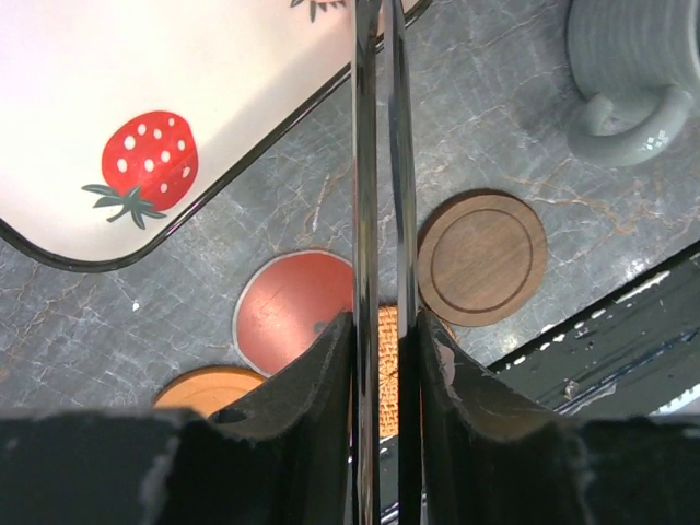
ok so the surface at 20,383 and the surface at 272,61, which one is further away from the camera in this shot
the surface at 20,383

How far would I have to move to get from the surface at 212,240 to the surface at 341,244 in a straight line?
7 centimeters

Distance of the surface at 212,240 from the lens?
27 centimeters

